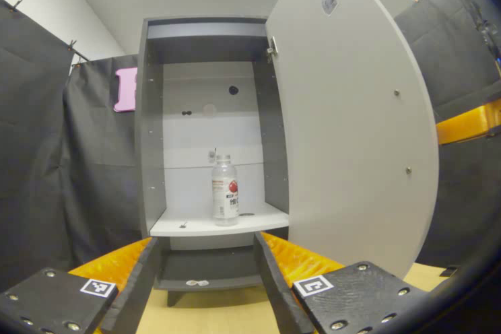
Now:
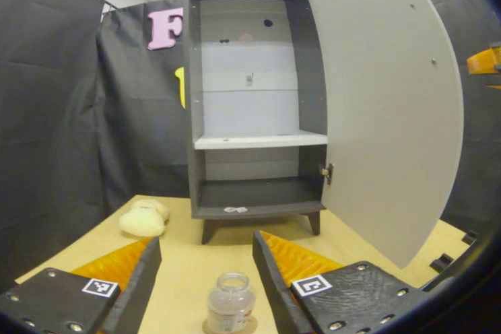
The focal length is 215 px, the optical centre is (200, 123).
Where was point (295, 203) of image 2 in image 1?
[259, 279]
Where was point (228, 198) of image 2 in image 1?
[191, 271]
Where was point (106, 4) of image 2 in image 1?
[76, 54]
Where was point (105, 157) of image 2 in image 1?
[71, 218]
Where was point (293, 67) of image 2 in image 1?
[258, 139]
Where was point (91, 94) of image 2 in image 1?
[56, 155]
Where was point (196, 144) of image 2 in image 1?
[152, 231]
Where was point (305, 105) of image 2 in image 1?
[270, 179]
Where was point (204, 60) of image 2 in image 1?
[165, 134]
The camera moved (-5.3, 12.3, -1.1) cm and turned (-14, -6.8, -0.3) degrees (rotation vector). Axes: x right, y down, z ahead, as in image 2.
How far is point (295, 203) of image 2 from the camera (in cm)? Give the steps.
Same point in image 1: (259, 279)
Lens distortion: too large to triangulate
Depth ≈ 53.5 cm
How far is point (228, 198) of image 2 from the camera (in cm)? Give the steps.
Same point in image 1: (191, 271)
Lens distortion: too large to triangulate
Depth ≈ 62.7 cm
